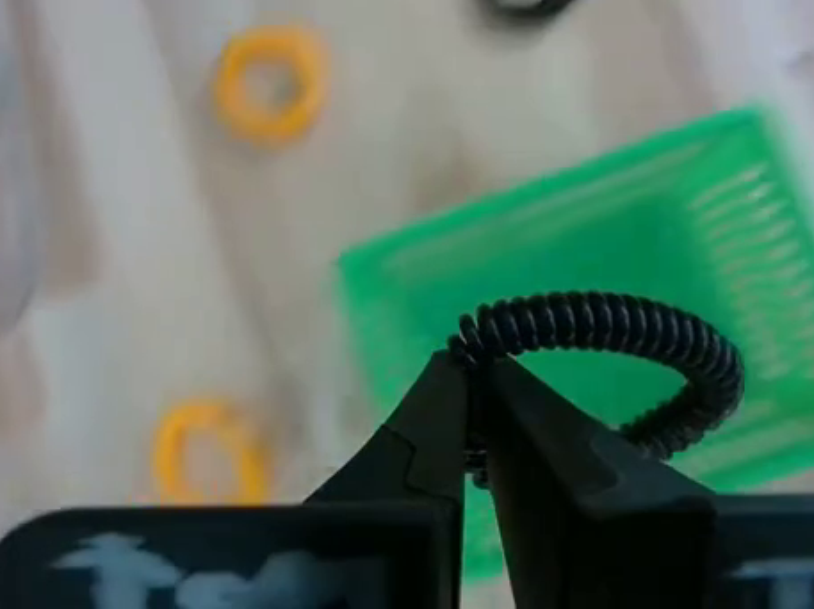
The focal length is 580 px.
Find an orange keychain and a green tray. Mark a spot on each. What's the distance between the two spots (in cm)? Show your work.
Orange keychain: at (203, 415), depth ≈ 24.2 cm
Green tray: at (674, 223), depth ≈ 23.4 cm
Gap across the image ≈ 20.9 cm
Depth gap = 24.2 − 23.4 = 0.8 cm
Straight-line distance = √(gap across the image² + depth gap²) = √(20.9² + 0.8²) = 20.9 cm
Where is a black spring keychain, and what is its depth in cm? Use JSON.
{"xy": [535, 13], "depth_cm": 25.0}
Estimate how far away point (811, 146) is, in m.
0.239
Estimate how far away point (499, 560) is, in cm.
16.5
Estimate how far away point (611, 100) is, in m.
0.246
